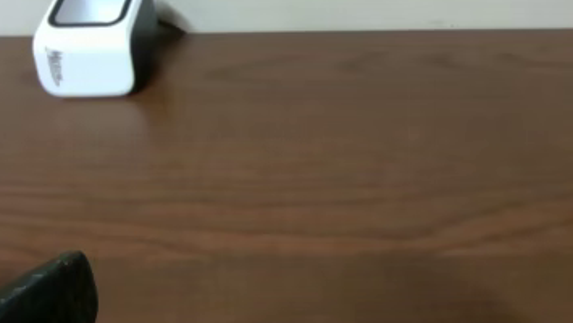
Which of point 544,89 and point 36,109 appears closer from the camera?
point 544,89

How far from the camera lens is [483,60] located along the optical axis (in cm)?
50.1

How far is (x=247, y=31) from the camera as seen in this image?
1.977ft

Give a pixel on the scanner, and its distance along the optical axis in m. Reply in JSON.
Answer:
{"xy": [92, 34], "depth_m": 0.472}

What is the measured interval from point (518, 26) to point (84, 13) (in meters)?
0.454

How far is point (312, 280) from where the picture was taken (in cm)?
30.9

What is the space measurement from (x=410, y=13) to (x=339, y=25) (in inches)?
3.21

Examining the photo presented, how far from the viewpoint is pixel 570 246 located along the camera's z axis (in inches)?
11.99

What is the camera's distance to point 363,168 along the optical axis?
385mm

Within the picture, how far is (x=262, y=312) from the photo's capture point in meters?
0.296

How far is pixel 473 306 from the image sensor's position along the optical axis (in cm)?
28.1

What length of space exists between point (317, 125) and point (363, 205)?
10.6 centimetres

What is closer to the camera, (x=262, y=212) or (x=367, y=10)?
(x=262, y=212)

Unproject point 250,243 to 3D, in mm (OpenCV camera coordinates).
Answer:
(-20, 50, 337)

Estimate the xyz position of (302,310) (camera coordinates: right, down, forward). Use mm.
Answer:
(10, 80, 293)

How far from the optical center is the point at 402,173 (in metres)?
0.375

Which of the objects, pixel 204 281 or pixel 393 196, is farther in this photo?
pixel 393 196

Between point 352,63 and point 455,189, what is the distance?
20.7cm
